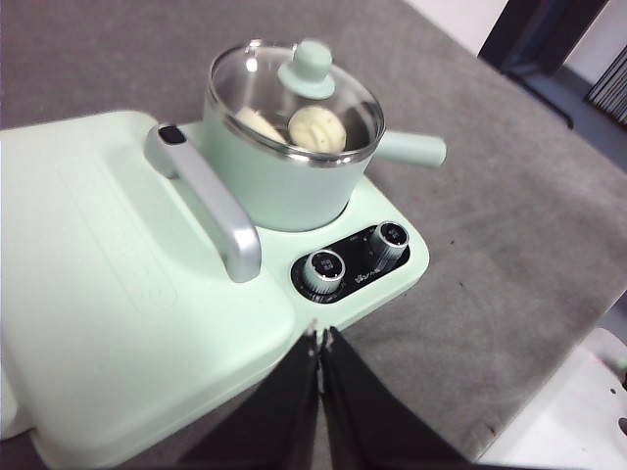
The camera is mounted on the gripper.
distance from camera to point (255, 63)	40.8 cm.
point (491, 282) / point (405, 339) distance	15.4 cm.
estimated depth of point (491, 282)	52.3 cm.
farther from lens, point (405, 339) or point (572, 268)	Point (572, 268).
which farther point (398, 202) vs point (374, 59)	Point (374, 59).
direct distance point (255, 63)–point (214, 446)	38.9 cm.
3D distance between point (572, 268) and point (374, 59)	48.5 cm.
point (214, 446) range from camera	7.1 cm.
